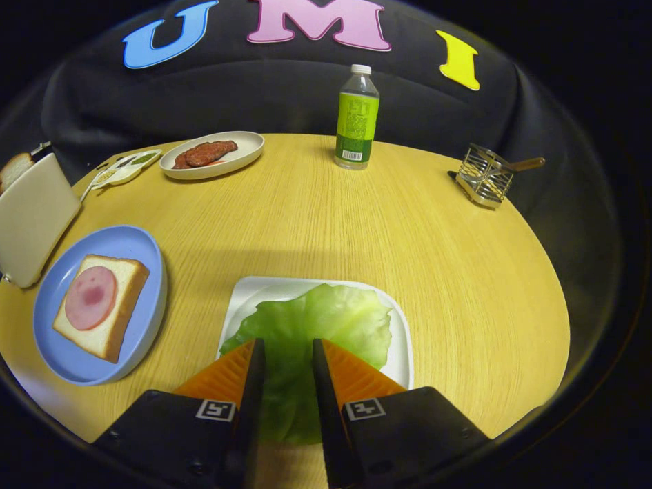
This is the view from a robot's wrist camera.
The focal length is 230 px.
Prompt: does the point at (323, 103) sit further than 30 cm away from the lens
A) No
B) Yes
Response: B

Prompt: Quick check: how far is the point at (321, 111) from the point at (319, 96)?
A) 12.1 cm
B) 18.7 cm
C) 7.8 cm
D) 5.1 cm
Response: D

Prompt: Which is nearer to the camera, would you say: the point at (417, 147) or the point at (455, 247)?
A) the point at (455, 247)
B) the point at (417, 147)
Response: A

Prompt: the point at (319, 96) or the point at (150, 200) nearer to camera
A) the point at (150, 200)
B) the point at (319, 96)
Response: A

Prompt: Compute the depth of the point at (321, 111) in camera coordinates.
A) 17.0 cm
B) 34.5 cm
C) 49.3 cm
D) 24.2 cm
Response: C

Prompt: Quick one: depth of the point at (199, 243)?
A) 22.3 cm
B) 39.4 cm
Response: A

